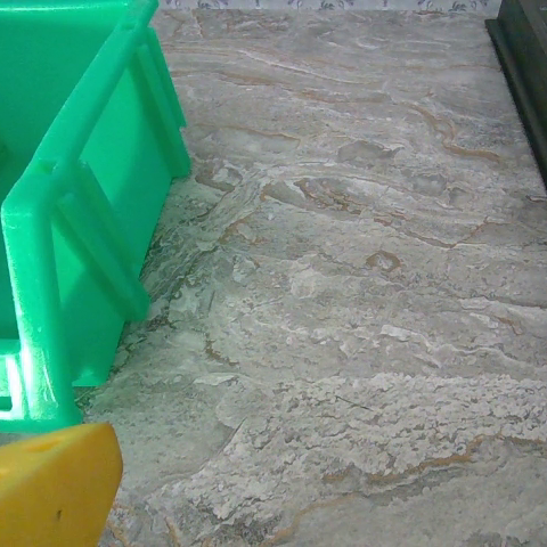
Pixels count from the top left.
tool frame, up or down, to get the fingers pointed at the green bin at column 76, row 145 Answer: up
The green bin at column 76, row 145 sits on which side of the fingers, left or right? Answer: left
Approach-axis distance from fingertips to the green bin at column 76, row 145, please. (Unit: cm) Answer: 6.9
